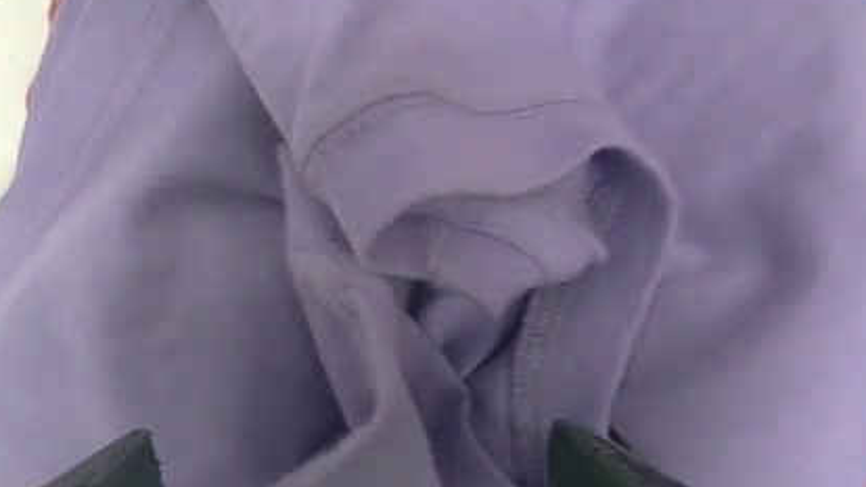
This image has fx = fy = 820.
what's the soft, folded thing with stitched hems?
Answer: a garment, likely a shirt
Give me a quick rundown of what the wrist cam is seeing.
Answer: A close-up of soft, light purple fabric fills most of the frame, with a stitched, hemmed opening folded over in the middle. Two dark, blurry tips poke in at the bottom edge, probably the gripper's. A pale patch with a bit of orange shows at the top left.
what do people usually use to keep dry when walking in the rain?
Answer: an umbrella
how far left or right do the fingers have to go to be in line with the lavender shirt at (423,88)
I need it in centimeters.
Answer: Around 1.3 centimetres to the right.
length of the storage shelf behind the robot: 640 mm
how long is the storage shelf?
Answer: 640 mm
